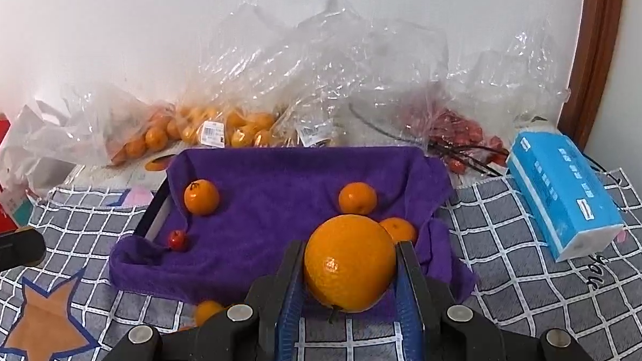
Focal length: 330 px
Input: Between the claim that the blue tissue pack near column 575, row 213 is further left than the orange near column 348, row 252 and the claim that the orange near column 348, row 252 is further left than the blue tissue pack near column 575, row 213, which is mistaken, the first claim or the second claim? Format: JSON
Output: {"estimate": "the first claim"}
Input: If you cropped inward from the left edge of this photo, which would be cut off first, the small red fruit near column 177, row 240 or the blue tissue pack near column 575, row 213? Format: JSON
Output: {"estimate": "the small red fruit"}
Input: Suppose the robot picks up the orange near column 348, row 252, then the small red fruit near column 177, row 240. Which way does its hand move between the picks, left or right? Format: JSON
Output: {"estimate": "left"}
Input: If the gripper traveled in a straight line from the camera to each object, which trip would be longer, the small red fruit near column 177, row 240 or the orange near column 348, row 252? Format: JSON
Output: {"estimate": "the small red fruit"}
